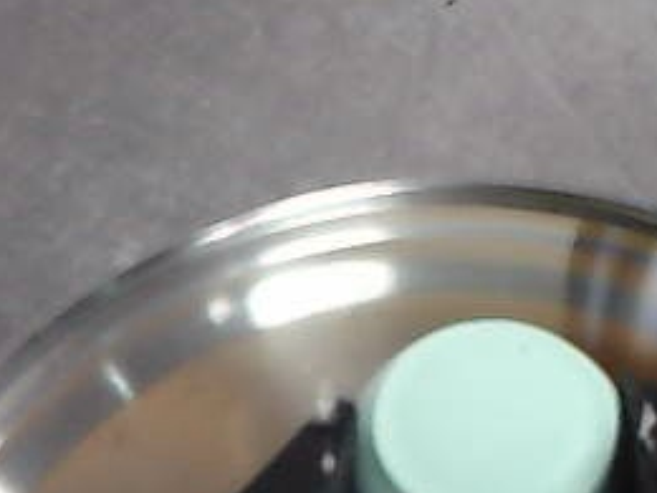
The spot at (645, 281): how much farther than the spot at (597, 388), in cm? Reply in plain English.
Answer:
The front-to-back separation from the spot at (597, 388) back to the spot at (645, 281) is 7.0 centimeters.
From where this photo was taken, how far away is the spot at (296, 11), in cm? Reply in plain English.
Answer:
The depth of the spot at (296, 11) is 48.5 centimeters.
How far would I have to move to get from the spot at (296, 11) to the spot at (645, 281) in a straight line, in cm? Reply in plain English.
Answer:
Taking depth into account, the spot at (296, 11) and the spot at (645, 281) are 31.7 centimeters apart.
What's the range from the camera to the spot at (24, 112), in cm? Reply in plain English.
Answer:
The camera sees the spot at (24, 112) at a depth of 44.4 centimeters.
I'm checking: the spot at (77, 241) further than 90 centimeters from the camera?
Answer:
Nope
